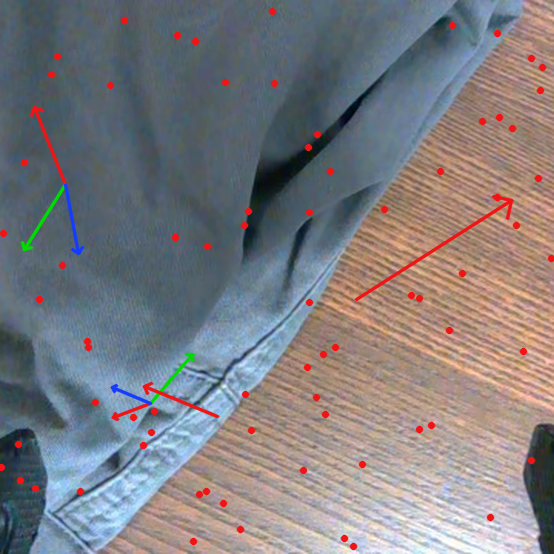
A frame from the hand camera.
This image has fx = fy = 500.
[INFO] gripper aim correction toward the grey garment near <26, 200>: 58 mm to the left, 39 mm up
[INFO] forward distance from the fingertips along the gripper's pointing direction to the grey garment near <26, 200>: 37 mm
